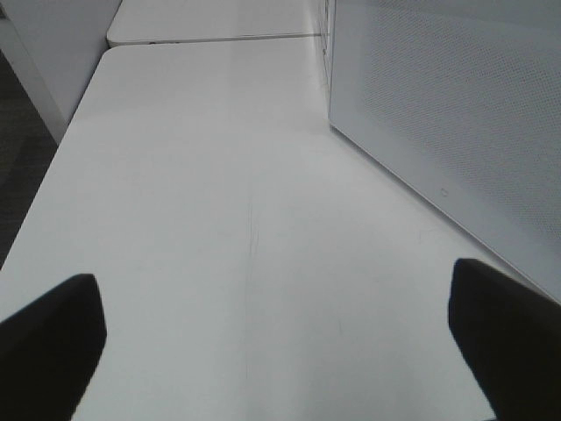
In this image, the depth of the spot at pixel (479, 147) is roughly 37 cm.
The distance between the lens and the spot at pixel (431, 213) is 46 cm.
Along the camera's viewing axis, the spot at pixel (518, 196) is 36 cm out.
